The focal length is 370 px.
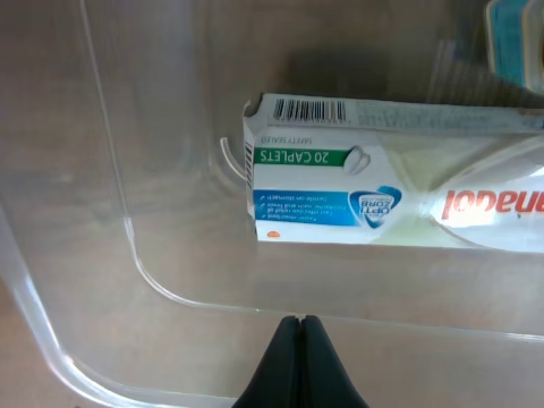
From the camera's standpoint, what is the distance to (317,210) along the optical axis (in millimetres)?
134

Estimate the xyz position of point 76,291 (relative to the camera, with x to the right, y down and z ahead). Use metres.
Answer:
(-0.115, 0.052, 0.227)

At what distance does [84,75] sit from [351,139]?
0.117 metres

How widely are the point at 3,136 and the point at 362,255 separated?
180 millimetres

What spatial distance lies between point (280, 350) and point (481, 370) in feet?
0.667

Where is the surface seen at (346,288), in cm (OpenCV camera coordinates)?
(4.1, 4.6, 19.7)

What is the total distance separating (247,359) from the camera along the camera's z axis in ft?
0.779

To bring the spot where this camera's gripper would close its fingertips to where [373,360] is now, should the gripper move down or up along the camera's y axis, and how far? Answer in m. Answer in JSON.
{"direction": "down", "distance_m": 0.064}

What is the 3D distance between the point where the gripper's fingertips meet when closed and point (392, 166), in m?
0.064

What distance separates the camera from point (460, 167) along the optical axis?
4.76 inches

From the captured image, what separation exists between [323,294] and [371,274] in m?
0.029

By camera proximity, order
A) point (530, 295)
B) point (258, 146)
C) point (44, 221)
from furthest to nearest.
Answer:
point (44, 221)
point (530, 295)
point (258, 146)

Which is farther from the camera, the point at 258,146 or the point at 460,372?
the point at 460,372

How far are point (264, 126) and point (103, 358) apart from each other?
214 mm

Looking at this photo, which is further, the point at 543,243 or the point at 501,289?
the point at 501,289

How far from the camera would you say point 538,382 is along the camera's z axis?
0.213 m

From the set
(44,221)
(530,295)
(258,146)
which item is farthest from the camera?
(44,221)

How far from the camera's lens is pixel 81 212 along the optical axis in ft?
0.645

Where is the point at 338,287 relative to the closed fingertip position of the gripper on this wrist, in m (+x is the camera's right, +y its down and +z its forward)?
(0.029, 0.011, 0.103)

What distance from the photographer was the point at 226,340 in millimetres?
231

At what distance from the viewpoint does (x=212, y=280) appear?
20.7 centimetres

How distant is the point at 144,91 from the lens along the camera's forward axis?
0.160 meters

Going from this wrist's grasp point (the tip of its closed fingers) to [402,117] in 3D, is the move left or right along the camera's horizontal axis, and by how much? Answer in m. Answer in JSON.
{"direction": "right", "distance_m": 0.039}

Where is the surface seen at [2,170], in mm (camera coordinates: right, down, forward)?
(-131, -16, 191)

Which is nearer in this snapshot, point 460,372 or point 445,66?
point 445,66

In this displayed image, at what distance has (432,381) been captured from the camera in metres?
0.225

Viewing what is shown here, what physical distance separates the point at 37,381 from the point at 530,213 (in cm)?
32.8
